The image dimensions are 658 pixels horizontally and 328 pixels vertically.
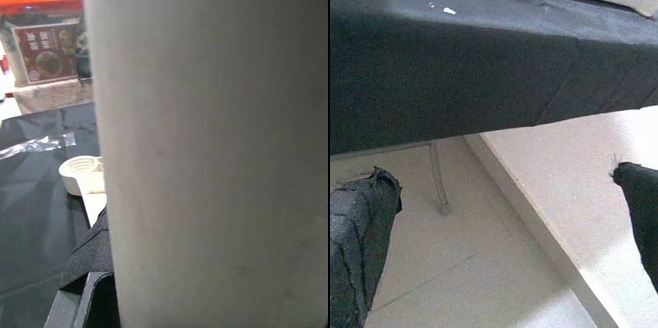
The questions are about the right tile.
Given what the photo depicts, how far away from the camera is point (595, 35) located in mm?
346

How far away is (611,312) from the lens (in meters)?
0.978

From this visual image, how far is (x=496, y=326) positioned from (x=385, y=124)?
780 millimetres

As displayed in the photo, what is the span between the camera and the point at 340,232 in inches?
2.63

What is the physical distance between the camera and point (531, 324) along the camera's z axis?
0.928 m

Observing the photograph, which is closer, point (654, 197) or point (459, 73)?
point (654, 197)

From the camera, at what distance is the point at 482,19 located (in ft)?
0.803

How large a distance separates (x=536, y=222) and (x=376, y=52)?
906mm

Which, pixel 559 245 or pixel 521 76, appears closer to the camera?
pixel 521 76

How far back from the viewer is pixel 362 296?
0.074m

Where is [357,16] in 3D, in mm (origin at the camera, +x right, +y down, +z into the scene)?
(-72, -78, 178)

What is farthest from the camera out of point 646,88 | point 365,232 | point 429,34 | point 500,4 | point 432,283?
point 432,283

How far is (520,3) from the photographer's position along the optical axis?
12.09 inches

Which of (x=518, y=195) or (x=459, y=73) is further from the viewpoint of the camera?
(x=518, y=195)

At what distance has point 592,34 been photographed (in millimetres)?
343

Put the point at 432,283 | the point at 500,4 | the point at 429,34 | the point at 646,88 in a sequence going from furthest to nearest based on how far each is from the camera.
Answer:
the point at 432,283, the point at 646,88, the point at 500,4, the point at 429,34

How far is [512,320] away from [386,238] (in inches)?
35.65

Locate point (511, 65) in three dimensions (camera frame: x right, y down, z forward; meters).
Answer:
(0.014, -0.080, 0.278)

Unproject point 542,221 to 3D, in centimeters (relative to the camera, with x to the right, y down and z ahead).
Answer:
(14.0, 16.8, 103.4)

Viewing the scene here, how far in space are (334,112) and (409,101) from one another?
5.0 centimetres

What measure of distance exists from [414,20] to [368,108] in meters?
0.061

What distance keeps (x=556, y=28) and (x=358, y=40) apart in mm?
185

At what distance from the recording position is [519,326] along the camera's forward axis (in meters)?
0.908
